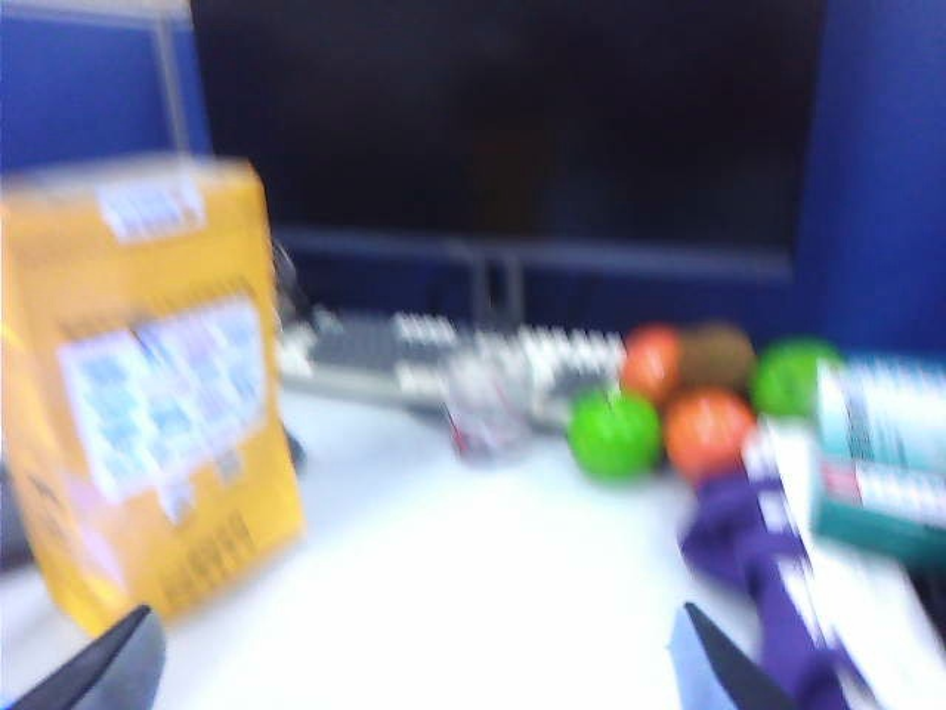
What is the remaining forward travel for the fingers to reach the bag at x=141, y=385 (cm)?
Approx. 24.6 cm.
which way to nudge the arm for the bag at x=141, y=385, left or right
Left.
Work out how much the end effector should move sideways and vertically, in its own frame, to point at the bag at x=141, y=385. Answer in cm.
18.6 cm to the left, 13.1 cm down.
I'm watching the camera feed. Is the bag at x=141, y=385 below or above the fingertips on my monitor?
Above.
